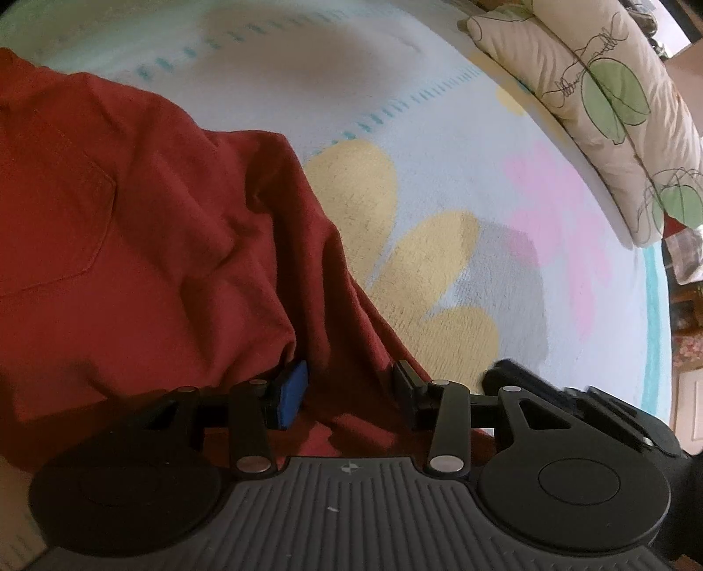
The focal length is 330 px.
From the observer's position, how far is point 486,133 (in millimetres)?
320

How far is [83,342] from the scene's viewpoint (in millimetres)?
111

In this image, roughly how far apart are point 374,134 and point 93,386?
0.817ft

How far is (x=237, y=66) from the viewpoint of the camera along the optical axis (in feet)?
0.656

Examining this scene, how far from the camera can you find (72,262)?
113 mm

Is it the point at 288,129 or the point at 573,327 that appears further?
the point at 573,327

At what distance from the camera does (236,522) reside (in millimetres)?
44

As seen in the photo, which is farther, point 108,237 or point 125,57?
point 125,57

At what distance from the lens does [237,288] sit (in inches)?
5.61

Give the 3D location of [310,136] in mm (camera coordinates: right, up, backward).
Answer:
(-29, 110, -210)

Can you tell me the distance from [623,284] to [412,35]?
495 mm

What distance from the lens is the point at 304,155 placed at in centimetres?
20.3

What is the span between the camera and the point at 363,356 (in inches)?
5.97

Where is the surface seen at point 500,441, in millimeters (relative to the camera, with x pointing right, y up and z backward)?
(41, -40, -78)

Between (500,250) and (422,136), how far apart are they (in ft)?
0.396

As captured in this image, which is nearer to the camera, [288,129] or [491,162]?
[288,129]

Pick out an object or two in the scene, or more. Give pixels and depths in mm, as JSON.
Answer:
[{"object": "flowered blanket", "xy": [483, 175], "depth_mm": 288}]

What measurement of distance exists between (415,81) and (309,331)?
0.969 ft
